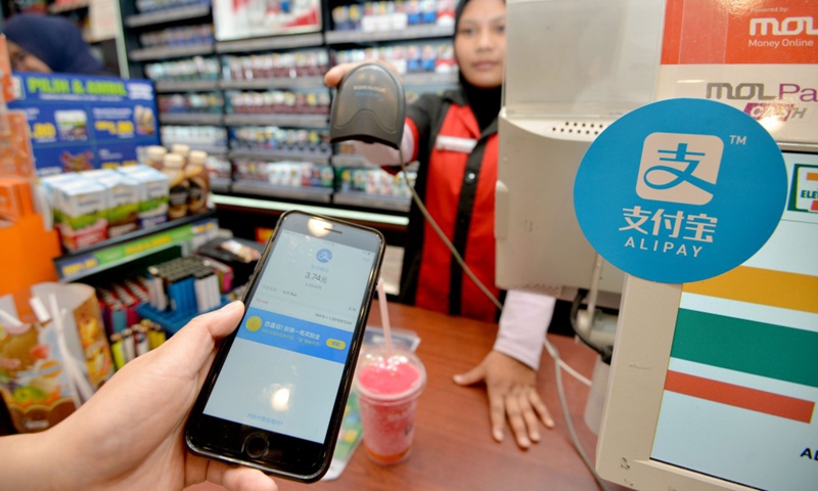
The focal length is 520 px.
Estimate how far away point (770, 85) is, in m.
0.403
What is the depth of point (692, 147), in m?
0.382
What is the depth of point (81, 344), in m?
0.668
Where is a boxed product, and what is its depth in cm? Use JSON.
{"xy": [81, 213], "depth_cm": 85.7}
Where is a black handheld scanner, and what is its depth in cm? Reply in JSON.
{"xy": [368, 106], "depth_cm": 67.0}
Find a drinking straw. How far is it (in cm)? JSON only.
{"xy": [384, 316], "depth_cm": 56.0}
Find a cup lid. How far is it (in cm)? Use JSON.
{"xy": [389, 374], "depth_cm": 59.2}
